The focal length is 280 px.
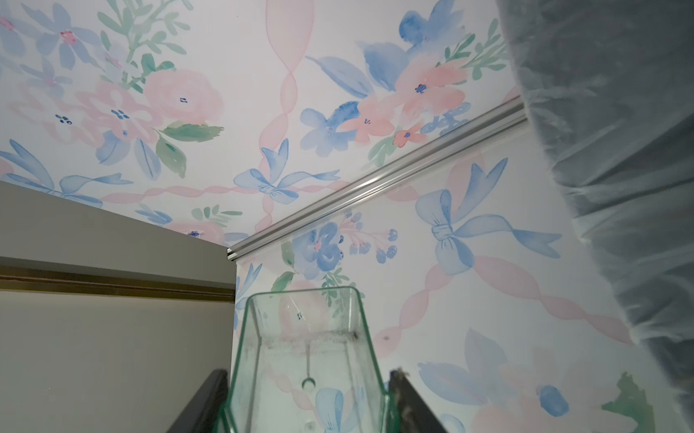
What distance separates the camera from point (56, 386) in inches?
33.92

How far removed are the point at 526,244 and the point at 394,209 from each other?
0.212 meters

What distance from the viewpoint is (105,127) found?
35.9 centimetres

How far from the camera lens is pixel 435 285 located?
0.469 metres

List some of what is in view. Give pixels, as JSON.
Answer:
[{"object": "clear tray", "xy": [303, 323]}]

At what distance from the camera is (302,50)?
0.329m

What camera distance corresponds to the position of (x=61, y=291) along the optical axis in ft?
3.111

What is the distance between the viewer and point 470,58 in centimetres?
37.9

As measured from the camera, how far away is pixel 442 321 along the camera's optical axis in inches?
17.60

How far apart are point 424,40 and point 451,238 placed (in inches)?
10.90

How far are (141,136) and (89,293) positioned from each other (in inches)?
43.42

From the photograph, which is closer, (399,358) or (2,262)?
(399,358)

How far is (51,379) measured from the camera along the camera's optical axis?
33.65 inches

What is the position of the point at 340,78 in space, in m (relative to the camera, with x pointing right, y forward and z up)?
(-0.011, 0.370, 0.168)

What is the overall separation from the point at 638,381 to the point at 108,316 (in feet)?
5.168

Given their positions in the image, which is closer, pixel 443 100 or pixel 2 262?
pixel 443 100

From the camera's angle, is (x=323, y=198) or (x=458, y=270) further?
(x=323, y=198)

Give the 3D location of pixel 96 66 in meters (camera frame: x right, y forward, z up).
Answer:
(-0.290, 0.291, 0.163)
